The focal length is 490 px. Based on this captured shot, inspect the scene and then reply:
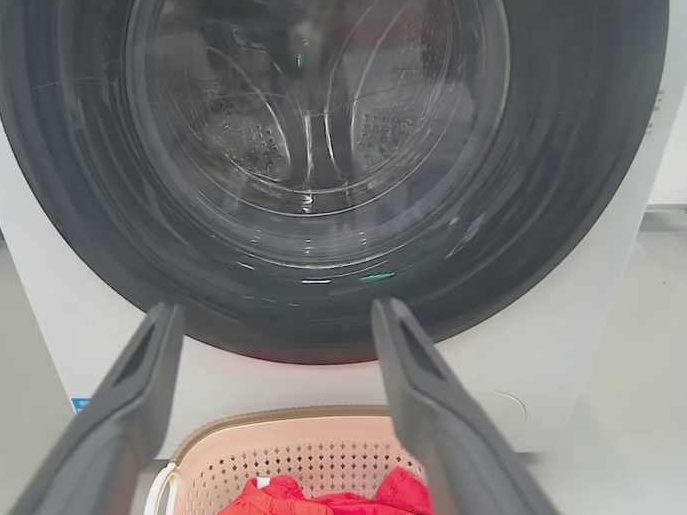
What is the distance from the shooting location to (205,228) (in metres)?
0.416

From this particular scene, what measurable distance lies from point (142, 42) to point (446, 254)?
29.7cm

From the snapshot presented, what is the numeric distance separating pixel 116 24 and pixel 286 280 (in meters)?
0.243

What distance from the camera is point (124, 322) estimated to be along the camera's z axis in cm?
47.5

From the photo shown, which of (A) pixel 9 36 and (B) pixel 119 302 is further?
(B) pixel 119 302

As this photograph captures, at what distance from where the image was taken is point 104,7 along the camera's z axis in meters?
0.338

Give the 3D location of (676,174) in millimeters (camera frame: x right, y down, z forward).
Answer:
(686, -172, 1108)

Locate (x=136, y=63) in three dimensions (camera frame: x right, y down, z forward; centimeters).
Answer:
(-16.4, -15.5, 37.0)

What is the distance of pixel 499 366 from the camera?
544 mm

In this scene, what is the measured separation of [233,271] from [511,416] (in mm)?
374

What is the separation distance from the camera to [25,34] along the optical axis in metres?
0.310

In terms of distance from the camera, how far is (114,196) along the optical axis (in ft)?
1.269

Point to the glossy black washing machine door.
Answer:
(321, 108)

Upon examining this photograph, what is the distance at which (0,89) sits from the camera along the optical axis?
0.332 meters

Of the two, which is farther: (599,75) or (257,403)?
(257,403)

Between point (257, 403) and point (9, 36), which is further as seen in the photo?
point (257, 403)

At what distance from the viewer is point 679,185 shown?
112.5cm

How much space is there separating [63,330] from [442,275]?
0.385 meters
